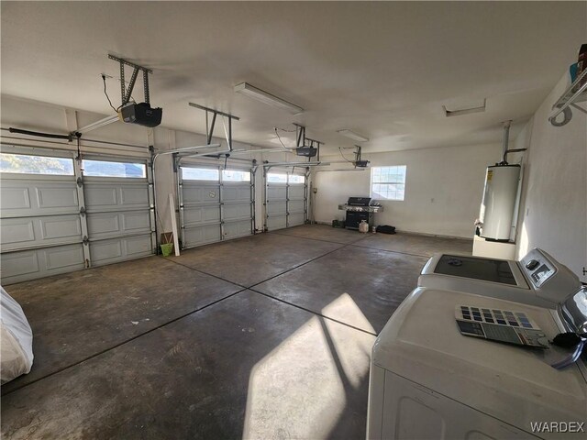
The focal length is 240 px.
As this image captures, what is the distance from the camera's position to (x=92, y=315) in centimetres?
286

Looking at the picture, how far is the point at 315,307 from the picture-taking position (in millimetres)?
3090

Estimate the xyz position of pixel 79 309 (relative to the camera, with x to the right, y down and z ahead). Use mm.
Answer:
(-2629, 1098, 2994)

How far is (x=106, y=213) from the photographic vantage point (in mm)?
4531

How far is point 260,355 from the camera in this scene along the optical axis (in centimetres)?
223

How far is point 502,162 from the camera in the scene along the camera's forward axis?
165 inches

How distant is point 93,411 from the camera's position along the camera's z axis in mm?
1681

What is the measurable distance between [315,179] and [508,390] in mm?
9546

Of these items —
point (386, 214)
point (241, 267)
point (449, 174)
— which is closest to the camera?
point (241, 267)

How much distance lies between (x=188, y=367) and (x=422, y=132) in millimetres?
5811

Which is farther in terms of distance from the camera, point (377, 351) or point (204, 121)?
point (204, 121)

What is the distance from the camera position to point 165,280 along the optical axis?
392 centimetres

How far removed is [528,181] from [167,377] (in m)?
5.31

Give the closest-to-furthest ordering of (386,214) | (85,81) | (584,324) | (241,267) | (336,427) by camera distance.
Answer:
(584,324) → (336,427) → (85,81) → (241,267) → (386,214)

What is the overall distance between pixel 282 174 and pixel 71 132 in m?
5.58

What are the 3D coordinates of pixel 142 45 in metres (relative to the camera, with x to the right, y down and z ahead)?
(-1.32, -1.52, 2.13)

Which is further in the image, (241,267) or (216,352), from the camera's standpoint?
(241,267)

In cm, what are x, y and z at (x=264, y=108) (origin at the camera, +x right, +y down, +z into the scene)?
(-45, -173, 379)

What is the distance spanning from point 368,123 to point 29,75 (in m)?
4.77

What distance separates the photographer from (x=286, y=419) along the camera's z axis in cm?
162

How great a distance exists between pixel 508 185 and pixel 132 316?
225 inches

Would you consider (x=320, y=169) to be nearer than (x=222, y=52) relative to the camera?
No

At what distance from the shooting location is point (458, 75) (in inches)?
103
